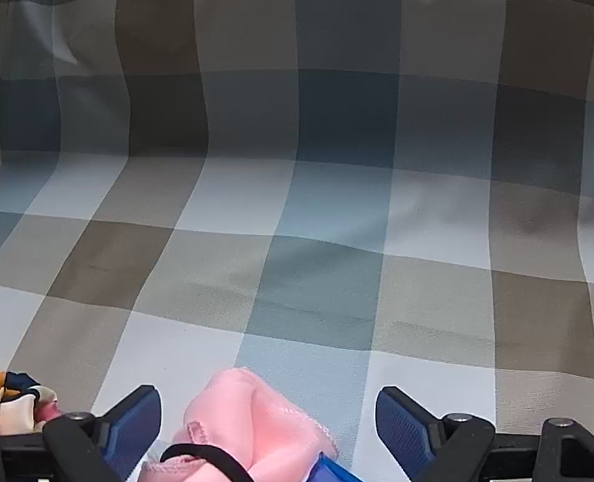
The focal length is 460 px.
Estimate the distance between the camera and the spot at pixel (365, 215).
Options: 27.7 centimetres | 38.9 centimetres
27.7 centimetres
what's the gap in depth from the spot at pixel (453, 378) to the spot at pixel (381, 127)
Options: 8.2 centimetres | 13.0 centimetres
8.2 centimetres
how much behind the spot at pixel (256, 430) is the spot at pixel (156, 96)
Options: 14.9 centimetres | 29.9 centimetres
14.9 centimetres
Find the depth of the spot at pixel (53, 200).
Options: 6.5 centimetres | 30.7 centimetres | 66.8 centimetres | 14.2 centimetres
30.7 centimetres
Using depth, how far is the spot at pixel (53, 200) from the spot at pixel (381, 127)?
Options: 15.2 centimetres | 23.5 centimetres | 6.4 centimetres | 9.9 centimetres
23.5 centimetres
